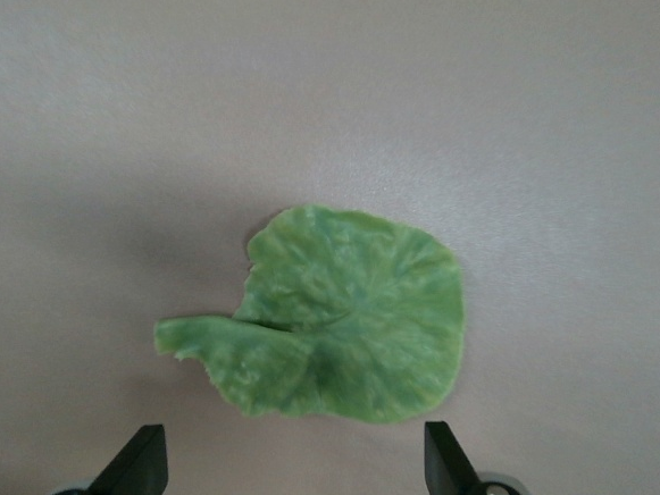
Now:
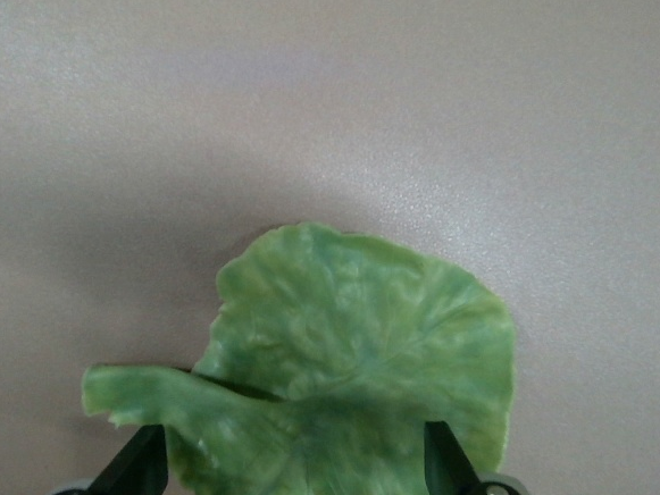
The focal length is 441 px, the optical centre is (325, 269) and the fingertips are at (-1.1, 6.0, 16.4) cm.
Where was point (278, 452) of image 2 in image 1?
[299, 366]
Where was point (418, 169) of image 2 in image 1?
[388, 161]
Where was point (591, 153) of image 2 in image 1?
[512, 142]
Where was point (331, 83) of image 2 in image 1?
[321, 103]
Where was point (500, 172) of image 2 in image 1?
[447, 159]
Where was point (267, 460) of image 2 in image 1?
[291, 372]
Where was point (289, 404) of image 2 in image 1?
[304, 335]
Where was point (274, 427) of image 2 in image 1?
[294, 352]
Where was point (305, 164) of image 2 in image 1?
[306, 162]
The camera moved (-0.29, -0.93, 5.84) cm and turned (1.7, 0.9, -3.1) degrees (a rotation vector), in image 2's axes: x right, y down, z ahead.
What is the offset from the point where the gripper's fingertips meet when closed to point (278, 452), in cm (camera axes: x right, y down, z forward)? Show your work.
Same point in image 1: (299, 366)
Lens distortion: small
With the camera's turn undone = (299, 366) rotated by (-1.7, -0.9, 3.1) degrees = (286, 378)
Parallax in y = 378 - 452 = -74 px
Pixels from centre = 378 - 269 = 109 px
Depth = (focal length * move down - pixels from centre * move ahead) / parallax = (441 * (-0.93) - 109 * 5.84) / (-74) = (-410.13 - 636.56) / (-74) = -1046.69 / (-74) = 14.1 cm
Right of the camera = (x - centre x) * depth / focal length = (278 - 325) * 14.1 / 441 = -1.5 cm
Down from the camera = (y - centre y) * depth / focal length = (452 - 269) * 14.1 / 441 = 5.9 cm
From the fingertips = (right, down, depth) - fingertips = (-1.5, 5.9, 14.1) - (-1.1, 6.0, 16.4) = (-0.4, -0.1, -2.3) cm
Would closing now pinch that exact spot? yes
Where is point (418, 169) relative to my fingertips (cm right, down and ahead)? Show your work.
Same point in image 1: (388, 161)
Lens distortion: small
With the camera's turn undone = (388, 161) rotated by (-1.7, -0.9, 3.1) degrees = (386, 178)
Parallax in x = 386 - 418 = -32 px
Pixels from centre = 386 - 325 = 61 px
Depth = (focal length * move right - pixels from centre * move ahead) / parallax = (441 * (-0.29) - 61 * 5.84) / (-32) = (-127.89 - 356.24) / (-32) = -484.13 / (-32) = 15.1 cm
Right of the camera = (x - centre x) * depth / focal length = (418 - 325) * 15.1 / 441 = 3.2 cm
Down from the camera = (y - centre y) * depth / focal length = (169 - 269) * 15.1 / 441 = -3.4 cm
From the fingertips = (right, down, depth) - fingertips = (3.2, -3.4, 15.1) - (-1.1, 6.0, 16.4) = (4.3, -9.4, -1.3) cm
Would closing now pinch that exact spot? no
